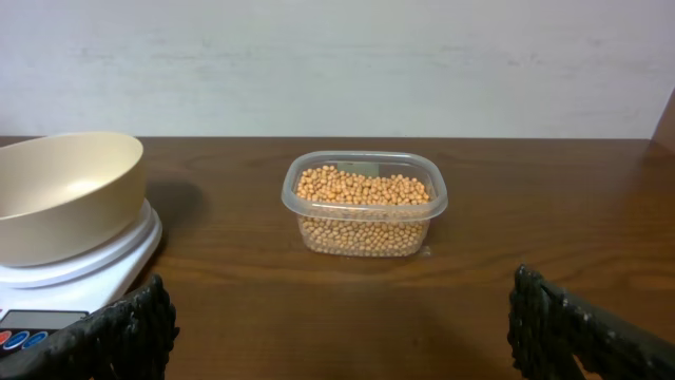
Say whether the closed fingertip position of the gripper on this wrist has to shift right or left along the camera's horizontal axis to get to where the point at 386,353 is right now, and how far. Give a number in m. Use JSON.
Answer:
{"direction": "right", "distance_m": 0.040}

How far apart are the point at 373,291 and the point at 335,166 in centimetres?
14.9

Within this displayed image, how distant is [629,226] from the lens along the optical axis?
390 millimetres

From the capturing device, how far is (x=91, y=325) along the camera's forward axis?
7.1 cm

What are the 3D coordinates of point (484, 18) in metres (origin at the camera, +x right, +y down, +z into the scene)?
(0.233, -0.263, 0.526)

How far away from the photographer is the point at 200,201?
0.45 meters

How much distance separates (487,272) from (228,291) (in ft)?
0.81

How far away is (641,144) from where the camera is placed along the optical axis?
1.912 ft

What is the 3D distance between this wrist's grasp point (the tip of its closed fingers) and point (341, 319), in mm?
208

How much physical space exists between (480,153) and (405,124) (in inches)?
5.40

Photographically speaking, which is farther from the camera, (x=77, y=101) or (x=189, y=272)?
(x=77, y=101)

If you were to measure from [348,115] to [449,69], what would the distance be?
0.18 metres

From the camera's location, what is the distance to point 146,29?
528mm

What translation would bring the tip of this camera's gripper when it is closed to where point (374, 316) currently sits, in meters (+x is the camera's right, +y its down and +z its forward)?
(0.035, 0.074, 0.196)

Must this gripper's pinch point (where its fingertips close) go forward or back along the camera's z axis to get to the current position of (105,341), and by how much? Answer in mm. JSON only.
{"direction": "back", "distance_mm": 23}

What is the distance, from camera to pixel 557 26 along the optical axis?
1.749 feet

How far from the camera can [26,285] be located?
10.93 inches

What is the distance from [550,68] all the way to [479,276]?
43.1 cm

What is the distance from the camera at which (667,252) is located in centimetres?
35.2

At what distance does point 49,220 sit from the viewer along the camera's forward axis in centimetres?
25.0

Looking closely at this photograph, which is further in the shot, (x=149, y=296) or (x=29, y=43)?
(x=29, y=43)

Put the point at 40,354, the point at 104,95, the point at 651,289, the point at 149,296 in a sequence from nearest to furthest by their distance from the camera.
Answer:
the point at 40,354
the point at 149,296
the point at 651,289
the point at 104,95

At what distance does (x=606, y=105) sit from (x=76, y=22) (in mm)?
889

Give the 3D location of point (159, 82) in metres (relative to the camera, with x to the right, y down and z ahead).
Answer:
(-0.294, -0.177, 0.573)

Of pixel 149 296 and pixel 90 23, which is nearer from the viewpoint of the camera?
pixel 149 296

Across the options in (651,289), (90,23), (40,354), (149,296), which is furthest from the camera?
(90,23)

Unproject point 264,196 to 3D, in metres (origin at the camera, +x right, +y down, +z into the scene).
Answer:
(-0.093, 0.011, 0.456)
